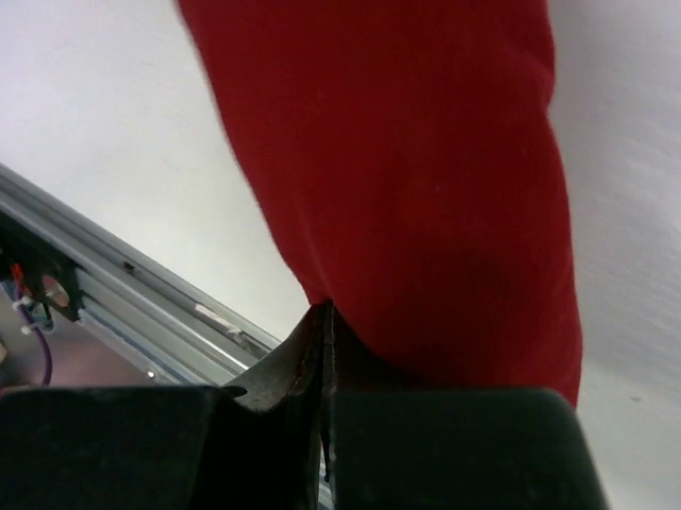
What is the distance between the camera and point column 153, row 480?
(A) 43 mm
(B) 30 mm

(B)

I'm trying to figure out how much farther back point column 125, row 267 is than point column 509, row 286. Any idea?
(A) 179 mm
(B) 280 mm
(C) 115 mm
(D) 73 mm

(A)

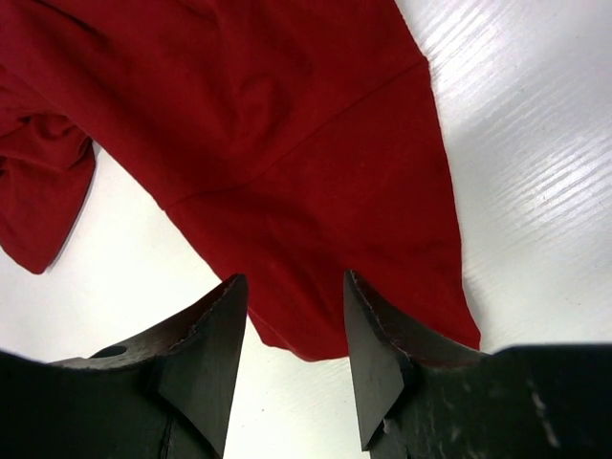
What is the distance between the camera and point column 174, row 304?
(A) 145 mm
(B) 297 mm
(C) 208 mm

(B)

